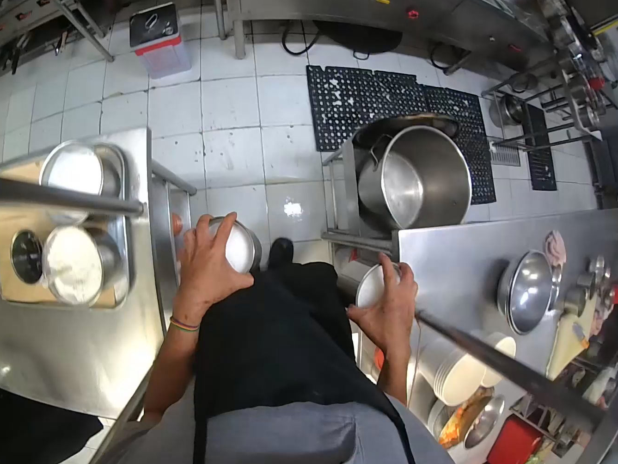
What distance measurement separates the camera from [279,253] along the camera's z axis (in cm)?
135.2

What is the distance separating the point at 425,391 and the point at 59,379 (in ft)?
3.126

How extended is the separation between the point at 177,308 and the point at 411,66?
5.843ft

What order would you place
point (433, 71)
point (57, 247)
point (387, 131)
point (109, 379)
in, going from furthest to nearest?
point (433, 71)
point (387, 131)
point (109, 379)
point (57, 247)

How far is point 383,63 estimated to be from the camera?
55.85 inches

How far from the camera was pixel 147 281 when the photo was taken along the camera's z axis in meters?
0.503

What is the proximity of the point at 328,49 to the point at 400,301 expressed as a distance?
56.57 inches

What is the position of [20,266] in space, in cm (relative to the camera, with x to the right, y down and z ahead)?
(-63.0, 8.0, 38.2)

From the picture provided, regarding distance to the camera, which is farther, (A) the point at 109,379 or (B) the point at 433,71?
(B) the point at 433,71

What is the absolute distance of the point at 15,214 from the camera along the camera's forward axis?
365 millimetres

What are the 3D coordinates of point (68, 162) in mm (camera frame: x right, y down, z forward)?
(-426, -129, 366)

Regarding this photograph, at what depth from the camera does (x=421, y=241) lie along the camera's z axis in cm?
60.9

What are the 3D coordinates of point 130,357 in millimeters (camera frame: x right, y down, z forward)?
(-387, 287, 500)

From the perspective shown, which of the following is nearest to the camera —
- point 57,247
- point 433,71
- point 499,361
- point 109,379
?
point 499,361

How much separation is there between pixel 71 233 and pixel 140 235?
0.482ft

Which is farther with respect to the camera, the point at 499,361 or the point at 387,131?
the point at 387,131

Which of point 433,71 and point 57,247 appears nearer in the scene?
point 57,247

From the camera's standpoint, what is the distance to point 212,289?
400 millimetres

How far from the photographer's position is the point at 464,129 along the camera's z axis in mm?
1553

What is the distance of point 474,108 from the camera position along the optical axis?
1577 millimetres

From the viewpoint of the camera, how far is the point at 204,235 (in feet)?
1.428

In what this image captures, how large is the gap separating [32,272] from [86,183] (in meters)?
0.297

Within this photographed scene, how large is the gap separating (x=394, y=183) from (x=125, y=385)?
1126mm
